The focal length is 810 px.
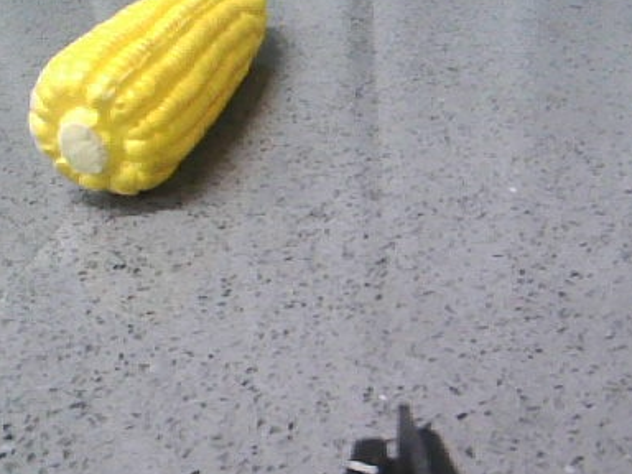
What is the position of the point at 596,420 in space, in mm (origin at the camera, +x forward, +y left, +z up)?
(181, -65, -42)

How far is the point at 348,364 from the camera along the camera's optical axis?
0.674 feet

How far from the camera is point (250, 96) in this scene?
359 millimetres

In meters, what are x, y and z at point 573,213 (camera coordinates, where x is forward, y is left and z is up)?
(0.257, -0.083, 0.008)

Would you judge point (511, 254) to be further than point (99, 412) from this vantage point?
Yes

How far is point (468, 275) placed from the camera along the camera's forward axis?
23.3 cm

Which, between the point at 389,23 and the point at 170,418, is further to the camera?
the point at 389,23

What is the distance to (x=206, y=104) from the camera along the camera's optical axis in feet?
0.971

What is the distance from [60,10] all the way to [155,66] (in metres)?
0.235

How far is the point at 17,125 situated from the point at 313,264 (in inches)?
6.60

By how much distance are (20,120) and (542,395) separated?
10.00 inches

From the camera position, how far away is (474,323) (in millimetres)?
214

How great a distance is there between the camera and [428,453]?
0.103 m

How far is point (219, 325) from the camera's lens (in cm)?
22.4

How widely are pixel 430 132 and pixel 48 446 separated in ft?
0.608

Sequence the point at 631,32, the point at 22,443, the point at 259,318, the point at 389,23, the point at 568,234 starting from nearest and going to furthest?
1. the point at 22,443
2. the point at 259,318
3. the point at 568,234
4. the point at 631,32
5. the point at 389,23

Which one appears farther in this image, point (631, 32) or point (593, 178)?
point (631, 32)

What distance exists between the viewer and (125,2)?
19.23 inches

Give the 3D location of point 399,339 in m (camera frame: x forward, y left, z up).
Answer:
(0.211, -0.022, -0.027)

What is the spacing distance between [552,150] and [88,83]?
0.526 ft

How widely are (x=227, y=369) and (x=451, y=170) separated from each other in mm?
121

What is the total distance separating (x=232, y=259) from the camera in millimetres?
251

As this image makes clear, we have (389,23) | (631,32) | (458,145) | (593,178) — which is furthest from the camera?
(389,23)
